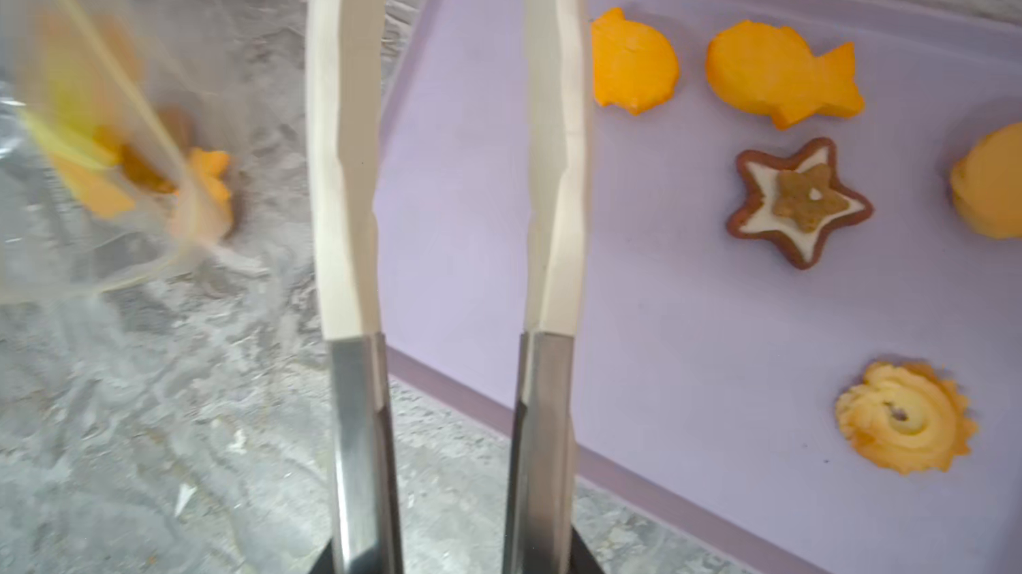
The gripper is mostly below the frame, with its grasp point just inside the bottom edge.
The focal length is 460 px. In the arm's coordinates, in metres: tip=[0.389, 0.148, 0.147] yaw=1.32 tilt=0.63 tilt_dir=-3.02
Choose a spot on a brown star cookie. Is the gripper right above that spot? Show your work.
Brown star cookie: at (800, 203)
Spot straight below the gripper: (540, 433)
Offset right in the picture ≈ 0.108 m
Offset up in the picture ≈ 0.095 m
Picture right, in the arm's axes = (cos(yaw), sin(yaw)) = (cos(1.32), sin(1.32)) = (0.248, 0.969)
Picture up, in the arm's axes = (-sin(yaw), cos(yaw)) = (-0.969, 0.248)
Move = offset right · picture right + offset up · picture up = 0.108 · (0.248, 0.969) + 0.095 · (-0.969, 0.248) = (-0.065, 0.128) m
Goal = tip + move = (0.389, 0.148) + (-0.065, 0.128) = (0.324, 0.276) m
Distance to move = √((-0.065)² + 0.128²) = 0.144 m
Lined up (within 0.02 m)? 0.144 ≥ 0.02, so no
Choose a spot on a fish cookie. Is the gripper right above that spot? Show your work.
Fish cookie: at (768, 75)
Spot straight below the gripper: (540, 433)
Offset right in the picture ≈ 0.100 m
Offset up in the picture ≈ 0.146 m
Picture right, in the arm's axes = (cos(yaw), sin(yaw)) = (cos(1.32), sin(1.32)) = (0.248, 0.969)
Picture up, in the arm's axes = (-sin(yaw), cos(yaw)) = (-0.969, 0.248)
Move = offset right · picture right + offset up · picture up = 0.100 · (0.248, 0.969) + 0.146 · (-0.969, 0.248) = (-0.117, 0.133) m
Goal = tip + move = (0.389, 0.148) + (-0.117, 0.133) = (0.272, 0.281) m
Distance to move = √((-0.117)² + 0.133²) = 0.177 m
Lined up (within 0.02 m)? 0.177 ≥ 0.02, so no
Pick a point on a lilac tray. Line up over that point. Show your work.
Lilac tray: at (723, 345)
Spot straight below the gripper: (540, 433)
Offset right in the picture ≈ 0.082 m
Offset up in the picture ≈ 0.041 m
Picture right, in the arm's axes = (cos(yaw), sin(yaw)) = (cos(1.32), sin(1.32)) = (0.248, 0.969)
Picture up, in the arm's axes = (-sin(yaw), cos(yaw)) = (-0.969, 0.248)
Move = offset right · picture right + offset up · picture up = 0.082 · (0.248, 0.969) + 0.041 · (-0.969, 0.248) = (-0.019, 0.090) m
Goal = tip + move = (0.389, 0.148) + (-0.019, 0.090) = (0.370, 0.238) m
Distance to move = √((-0.019)² + 0.090²) = 0.092 m
Lined up before the move (within 0.02 m)? 0.092 ≥ 0.02, so no
